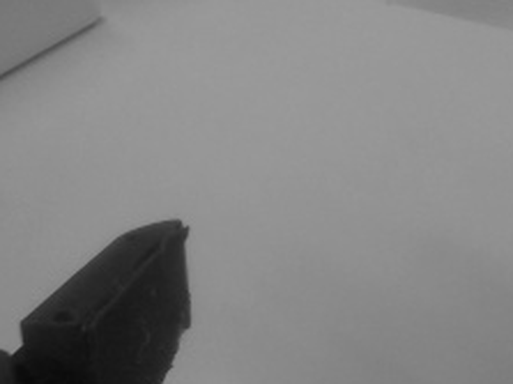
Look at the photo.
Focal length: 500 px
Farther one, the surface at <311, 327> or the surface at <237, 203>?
the surface at <237, 203>
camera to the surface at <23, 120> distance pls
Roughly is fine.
36 cm
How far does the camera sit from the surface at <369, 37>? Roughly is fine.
37 cm
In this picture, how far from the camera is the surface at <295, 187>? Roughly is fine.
27 cm
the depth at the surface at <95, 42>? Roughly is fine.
42 cm
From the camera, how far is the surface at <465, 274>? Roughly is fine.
22 cm
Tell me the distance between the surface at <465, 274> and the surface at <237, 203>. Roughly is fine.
12 cm
